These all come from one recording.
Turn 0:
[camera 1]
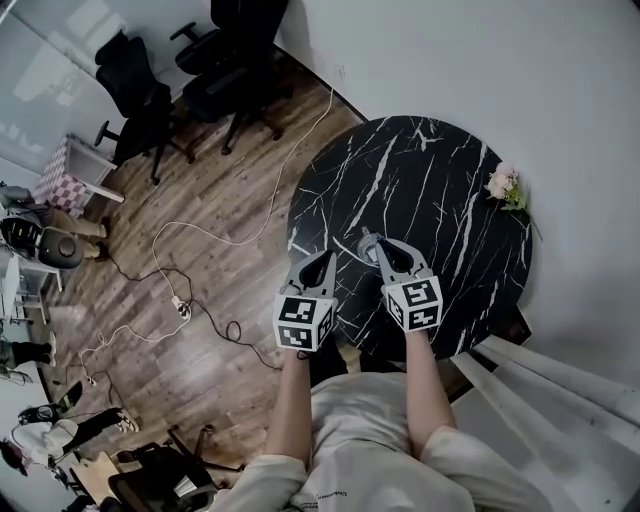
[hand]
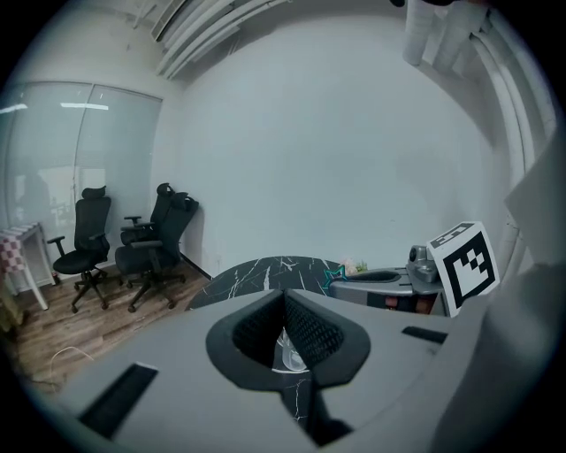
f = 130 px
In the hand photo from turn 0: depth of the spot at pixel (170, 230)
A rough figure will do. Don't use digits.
one hundred fourteen centimetres
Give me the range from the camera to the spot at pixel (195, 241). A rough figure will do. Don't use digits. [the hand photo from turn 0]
one hundred thirty-six centimetres
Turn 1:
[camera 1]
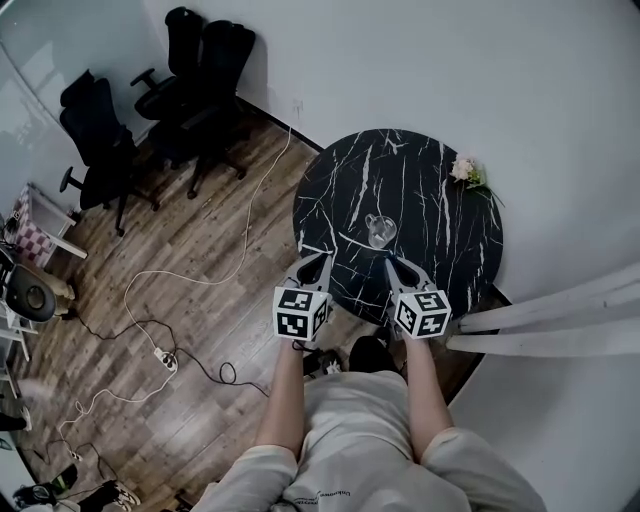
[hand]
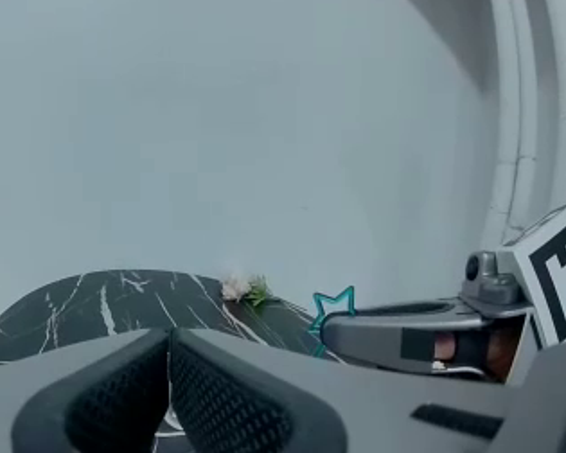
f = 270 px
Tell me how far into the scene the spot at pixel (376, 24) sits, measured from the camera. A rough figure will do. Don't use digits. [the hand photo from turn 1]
eighty-nine centimetres
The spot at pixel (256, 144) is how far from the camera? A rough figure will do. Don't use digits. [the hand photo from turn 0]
eighty-two centimetres
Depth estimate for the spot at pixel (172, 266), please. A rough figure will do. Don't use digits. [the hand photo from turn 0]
one hundred four centimetres
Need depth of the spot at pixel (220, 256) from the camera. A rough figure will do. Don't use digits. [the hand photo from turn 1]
eighty-seven centimetres
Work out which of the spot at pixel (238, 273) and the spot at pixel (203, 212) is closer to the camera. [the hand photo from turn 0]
the spot at pixel (238, 273)
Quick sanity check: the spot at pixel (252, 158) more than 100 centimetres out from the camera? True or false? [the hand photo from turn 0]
false
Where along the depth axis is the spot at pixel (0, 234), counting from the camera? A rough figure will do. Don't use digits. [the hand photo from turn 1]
sixty-nine centimetres
